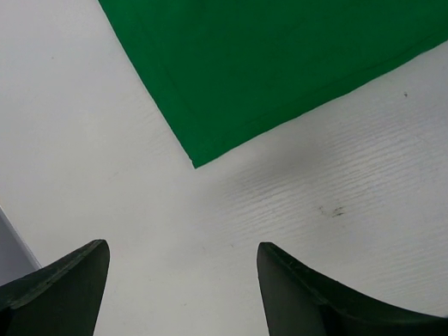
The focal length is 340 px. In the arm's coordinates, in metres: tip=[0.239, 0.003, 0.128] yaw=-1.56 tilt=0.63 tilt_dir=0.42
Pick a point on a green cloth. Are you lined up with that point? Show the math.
Green cloth: pixel (231, 67)
Going straight down, the gripper lands at: (230, 185)
Offset right in the image ~ -0.001 m
Offset up in the image ~ 0.083 m
Image right, in the arm's axes = (cos(yaw), sin(yaw)) = (cos(-1.56), sin(-1.56)) = (0.011, -1.000)
Image up, in the arm's axes = (-sin(yaw), cos(yaw)) = (1.000, 0.011)
Move = offset right * image right + offset up * image up = -0.001 * (0.011, -1.000) + 0.083 * (1.000, 0.011) = (0.083, 0.002) m
New position = tip + move = (0.239, 0.003) + (0.083, 0.002) = (0.322, 0.005) m
Distance to move = sqrt(0.083**2 + 0.002**2) = 0.083 m
Lined up (within 0.02 m)? 0.083 >= 0.02, so no
